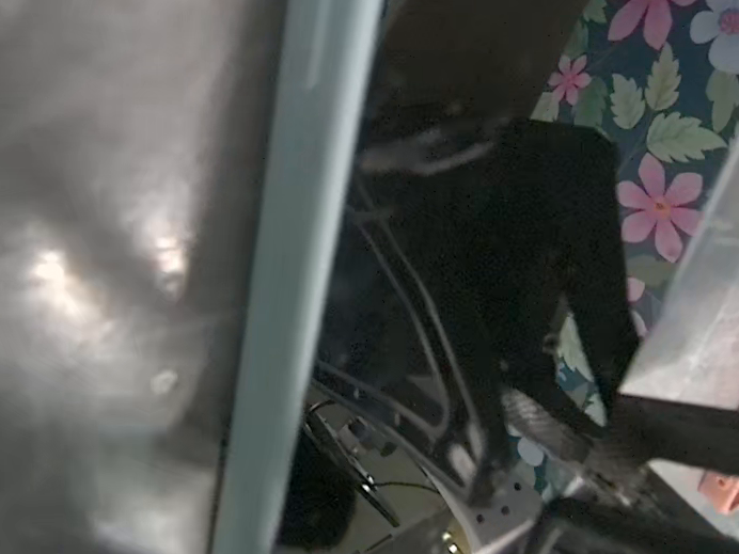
Input: I'm trying to figure out how much farther back the point at 383,507 is than the point at 174,184. Any idea? Report lengths in meters. Round it. Number only.
Output: 0.04
Input: depth of the point at 211,135
Report lengths in meters. Round it. Number only.
Output: 0.06
Input: What distance separates the point at 110,315 from the camera? Report lengths in meters. Round it. Number only.
Output: 0.07
Input: How far off is the point at 163,354 from whoever took this picture? Report lengths in meters. Round it. Number only.
Output: 0.07
Input: The point at 499,460 is how far from the camera? Report lengths in meters. Round it. Number only.
Output: 0.11
Input: Compute the depth of the point at 137,210 in camera coordinates. Report lengths in meters. Round it. Number only.
Output: 0.06
